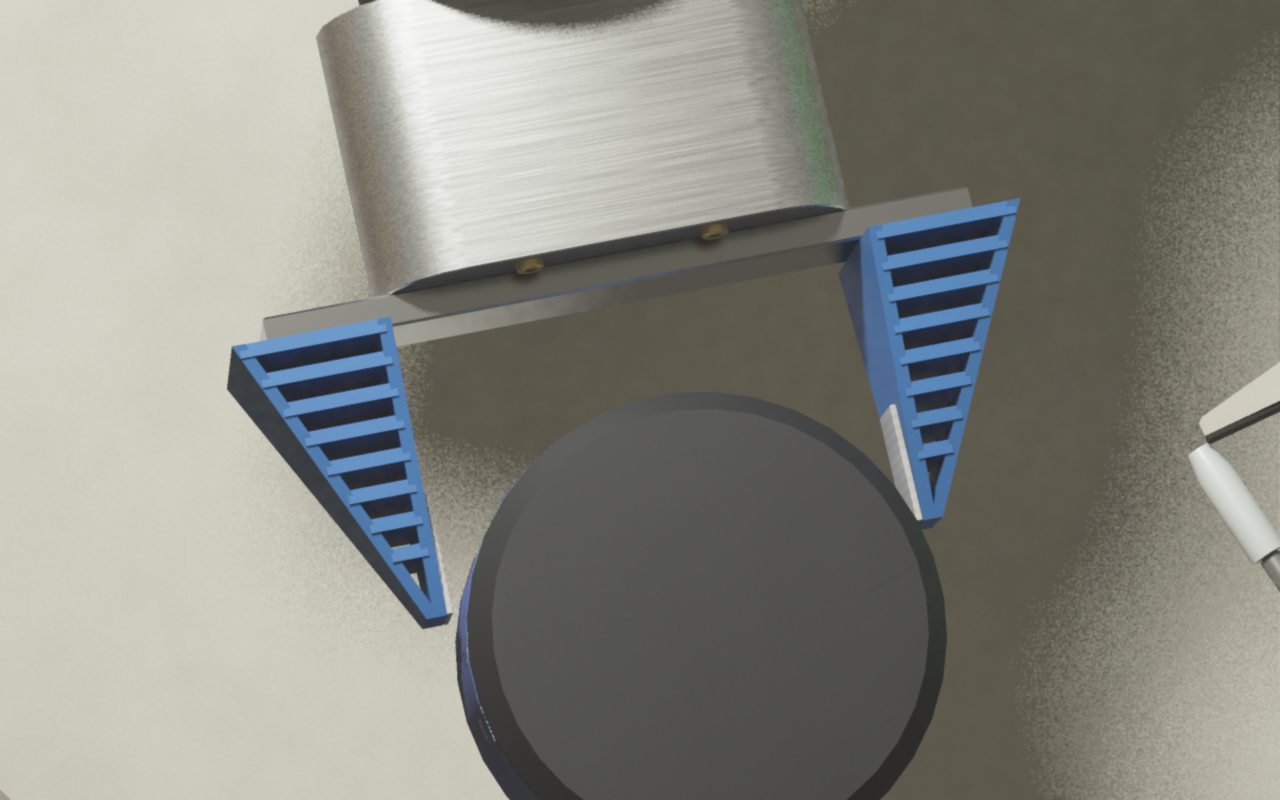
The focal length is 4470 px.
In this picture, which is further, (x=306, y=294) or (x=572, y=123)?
(x=306, y=294)

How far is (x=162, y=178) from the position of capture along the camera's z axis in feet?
3.696

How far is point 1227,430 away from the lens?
100.2 centimetres

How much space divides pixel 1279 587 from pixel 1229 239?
0.481ft

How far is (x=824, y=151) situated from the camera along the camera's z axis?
31.82 inches

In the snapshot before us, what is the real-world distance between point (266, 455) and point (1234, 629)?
24.1 cm

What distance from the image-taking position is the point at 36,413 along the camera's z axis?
110.6cm

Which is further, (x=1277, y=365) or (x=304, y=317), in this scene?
(x=1277, y=365)

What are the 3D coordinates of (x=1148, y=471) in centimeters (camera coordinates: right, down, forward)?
(12.5, 1.8, 109.9)

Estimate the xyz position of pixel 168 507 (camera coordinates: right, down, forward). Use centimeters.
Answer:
(-11.6, 2.6, 109.7)

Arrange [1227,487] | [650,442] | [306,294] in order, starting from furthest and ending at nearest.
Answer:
[306,294]
[1227,487]
[650,442]

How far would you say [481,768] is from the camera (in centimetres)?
107.5

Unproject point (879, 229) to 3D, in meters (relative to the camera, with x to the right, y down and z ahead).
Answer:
(0.043, -0.031, 0.800)

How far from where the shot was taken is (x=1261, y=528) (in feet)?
3.274

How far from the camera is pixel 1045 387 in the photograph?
1.107m

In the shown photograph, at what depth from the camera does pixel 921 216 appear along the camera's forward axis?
810 millimetres

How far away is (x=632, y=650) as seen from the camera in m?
0.778

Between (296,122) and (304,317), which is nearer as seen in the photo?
(304,317)

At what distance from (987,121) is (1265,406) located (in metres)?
0.158

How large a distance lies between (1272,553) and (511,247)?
0.271 m

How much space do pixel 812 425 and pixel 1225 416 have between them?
0.761 ft

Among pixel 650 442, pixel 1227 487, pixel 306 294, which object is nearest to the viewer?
pixel 650 442

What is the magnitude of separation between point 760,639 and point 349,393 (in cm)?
8.4
